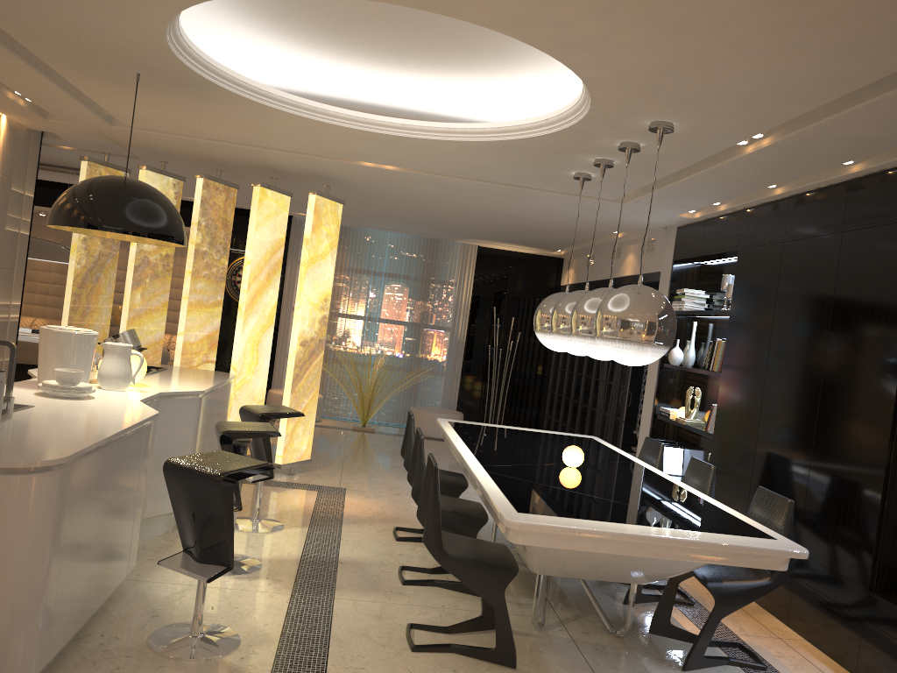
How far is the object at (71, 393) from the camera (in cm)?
389.5
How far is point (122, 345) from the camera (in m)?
5.277
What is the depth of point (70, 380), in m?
3.869
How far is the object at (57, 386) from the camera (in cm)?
389.4
